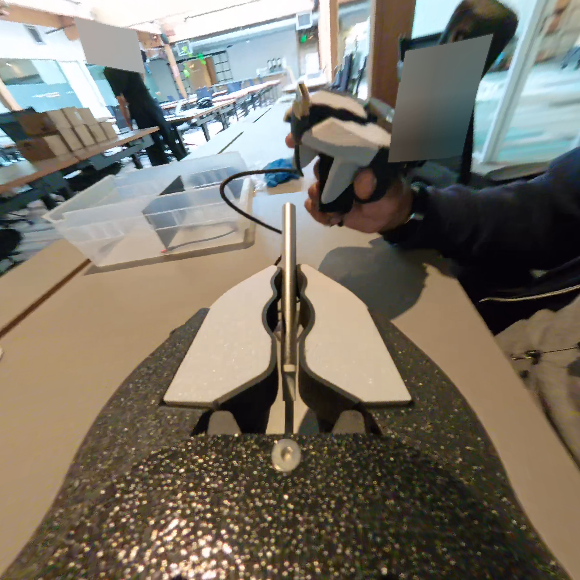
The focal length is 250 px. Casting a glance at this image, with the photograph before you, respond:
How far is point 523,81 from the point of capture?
2062 millimetres

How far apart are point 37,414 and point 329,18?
240.79 inches

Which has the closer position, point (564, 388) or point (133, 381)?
point (133, 381)

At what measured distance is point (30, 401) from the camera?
0.245 m

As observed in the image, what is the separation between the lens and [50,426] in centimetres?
22.2

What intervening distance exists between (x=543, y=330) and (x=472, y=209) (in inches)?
5.98

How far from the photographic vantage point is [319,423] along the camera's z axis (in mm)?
191

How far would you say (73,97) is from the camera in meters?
4.959

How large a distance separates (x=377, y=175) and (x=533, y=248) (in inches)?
10.21

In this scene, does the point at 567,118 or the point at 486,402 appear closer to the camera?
the point at 486,402

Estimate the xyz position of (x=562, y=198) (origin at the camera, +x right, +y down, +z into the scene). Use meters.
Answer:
(0.319, -0.108, 0.288)

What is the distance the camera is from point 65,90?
487.1 cm

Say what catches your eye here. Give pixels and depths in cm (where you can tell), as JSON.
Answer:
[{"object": "thin silver USB hub", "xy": [288, 250], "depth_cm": 12.4}, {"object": "beige table", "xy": [92, 313], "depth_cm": 33.8}, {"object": "blue cloth", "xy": [280, 176]}, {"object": "person", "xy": [139, 101], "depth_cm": 268.2}, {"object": "USB plug", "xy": [301, 93], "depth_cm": 13.9}]

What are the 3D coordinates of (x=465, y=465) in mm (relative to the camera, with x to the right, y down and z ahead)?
(37, 36, 51)

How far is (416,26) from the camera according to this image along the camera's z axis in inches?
114.81

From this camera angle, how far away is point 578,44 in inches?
144.59

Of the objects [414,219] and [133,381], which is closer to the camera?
[133,381]

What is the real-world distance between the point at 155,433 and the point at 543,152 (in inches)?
139.06
